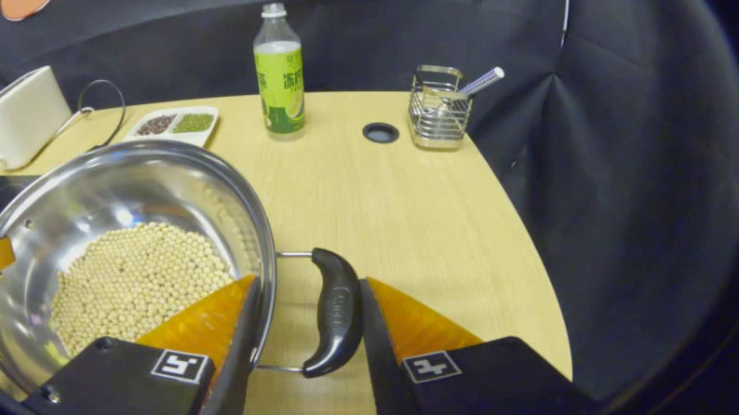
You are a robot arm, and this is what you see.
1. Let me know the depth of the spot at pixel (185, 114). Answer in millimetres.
426
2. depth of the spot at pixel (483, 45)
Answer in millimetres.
607
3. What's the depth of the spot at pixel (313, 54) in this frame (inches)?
22.8
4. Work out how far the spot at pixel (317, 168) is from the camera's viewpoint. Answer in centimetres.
38.3
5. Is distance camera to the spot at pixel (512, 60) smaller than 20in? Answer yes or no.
No
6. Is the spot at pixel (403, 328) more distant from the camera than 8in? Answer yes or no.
No
